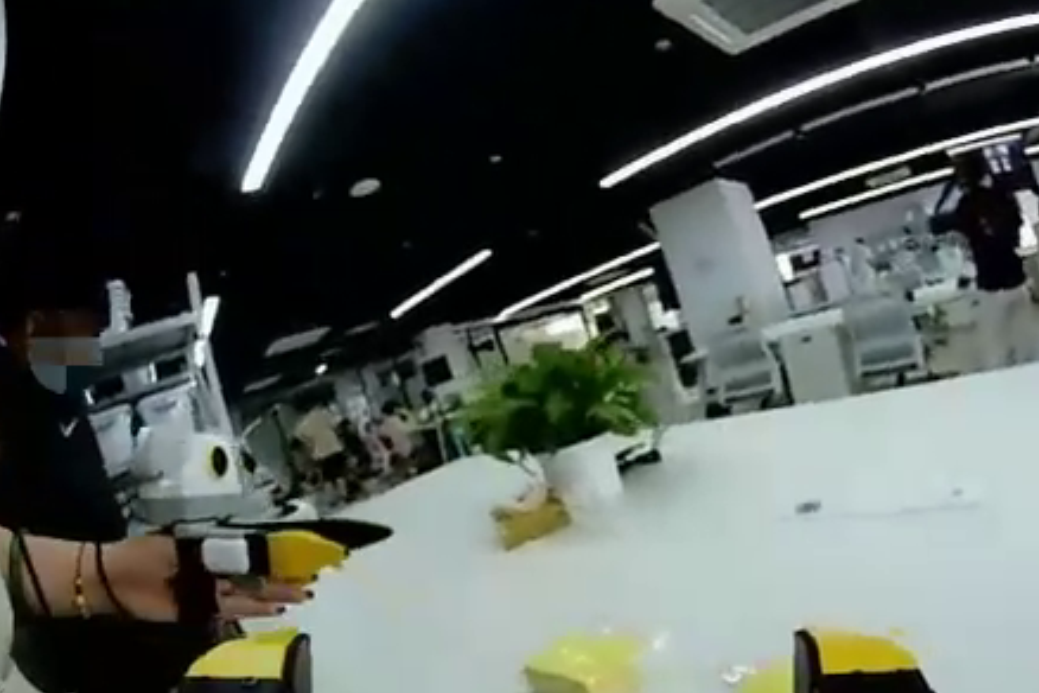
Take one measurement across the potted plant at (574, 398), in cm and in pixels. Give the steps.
True size ≈ 25.4 cm
Edges: (537, 458), (607, 345)
Apparent size = √((607 − 537)² + (458 − 345)²) = 133 px
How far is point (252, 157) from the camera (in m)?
2.11
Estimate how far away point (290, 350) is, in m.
5.24
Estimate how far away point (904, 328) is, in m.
2.55
